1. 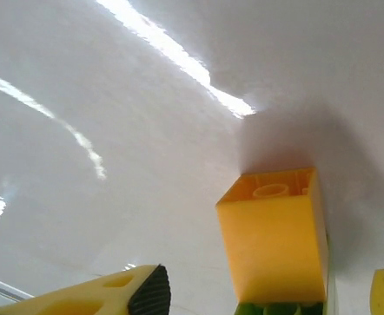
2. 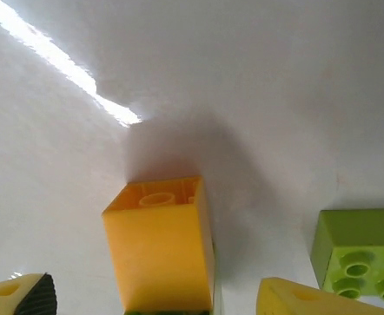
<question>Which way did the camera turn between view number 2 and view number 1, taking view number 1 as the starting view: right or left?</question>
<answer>right</answer>
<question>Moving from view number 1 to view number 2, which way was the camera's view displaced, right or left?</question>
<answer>right</answer>
